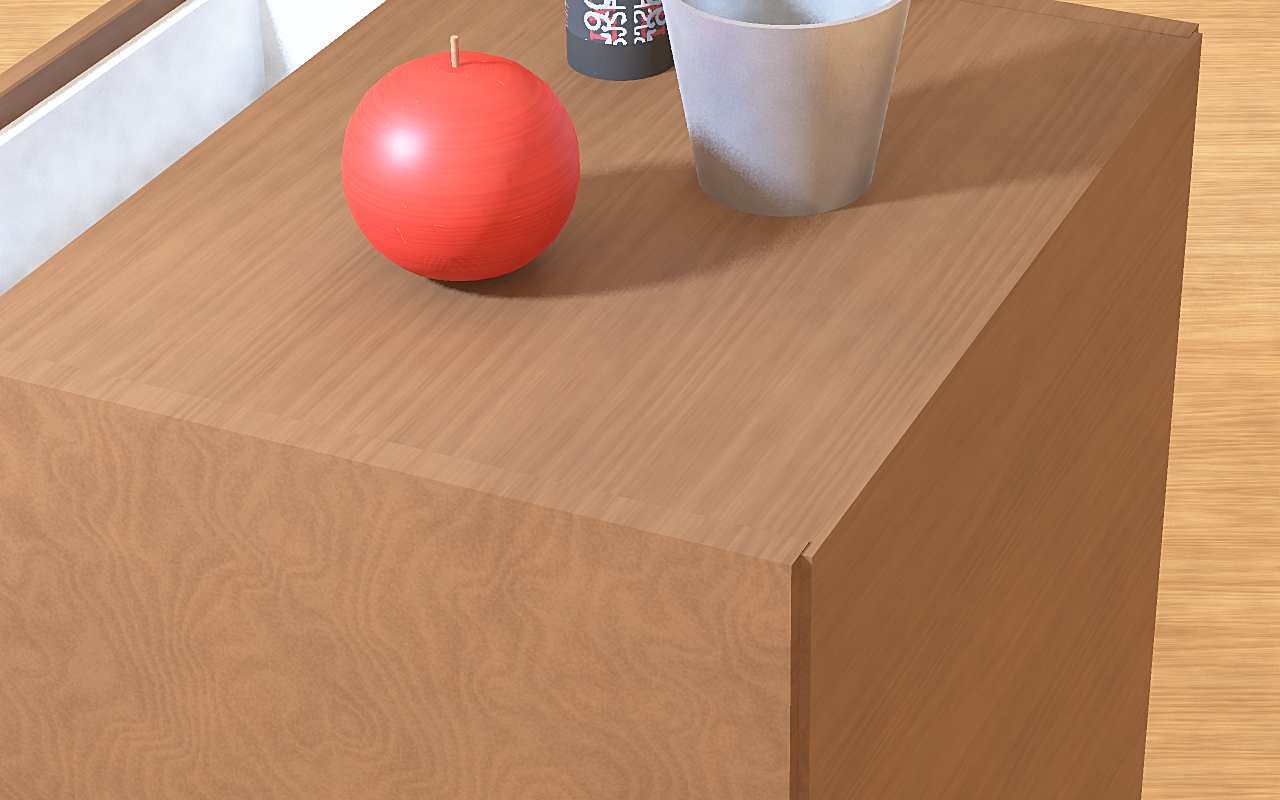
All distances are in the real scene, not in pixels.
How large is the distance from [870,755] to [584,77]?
12.36 inches

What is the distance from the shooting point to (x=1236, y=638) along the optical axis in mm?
1688

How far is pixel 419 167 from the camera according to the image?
39.36 inches

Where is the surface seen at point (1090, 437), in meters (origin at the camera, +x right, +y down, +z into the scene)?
(0.169, 0.014, 1.173)

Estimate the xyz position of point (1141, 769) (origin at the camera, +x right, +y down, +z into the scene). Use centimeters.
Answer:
(22.1, 16.3, 138.3)

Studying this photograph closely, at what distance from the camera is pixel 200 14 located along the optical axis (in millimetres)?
1321

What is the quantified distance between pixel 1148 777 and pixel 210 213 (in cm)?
69.0

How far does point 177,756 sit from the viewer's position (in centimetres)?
104.6

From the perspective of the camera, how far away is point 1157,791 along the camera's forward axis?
1576 mm

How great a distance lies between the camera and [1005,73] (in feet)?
3.861

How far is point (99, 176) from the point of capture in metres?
1.276

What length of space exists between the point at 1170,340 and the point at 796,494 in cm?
37.7

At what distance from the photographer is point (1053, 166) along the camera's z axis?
1110mm

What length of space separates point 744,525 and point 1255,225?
4.102 ft

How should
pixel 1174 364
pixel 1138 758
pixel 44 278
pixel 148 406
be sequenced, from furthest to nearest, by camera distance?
pixel 1138 758 > pixel 1174 364 > pixel 44 278 > pixel 148 406

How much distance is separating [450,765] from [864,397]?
0.575 feet

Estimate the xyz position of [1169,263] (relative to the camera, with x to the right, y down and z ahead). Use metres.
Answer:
(0.208, -0.054, 1.233)

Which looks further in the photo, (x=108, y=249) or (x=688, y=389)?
(x=108, y=249)

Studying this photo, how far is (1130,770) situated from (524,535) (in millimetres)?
509

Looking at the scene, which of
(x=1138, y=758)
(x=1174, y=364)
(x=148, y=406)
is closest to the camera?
(x=148, y=406)

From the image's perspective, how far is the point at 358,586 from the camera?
0.973m

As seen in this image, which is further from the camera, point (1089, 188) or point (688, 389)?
point (1089, 188)
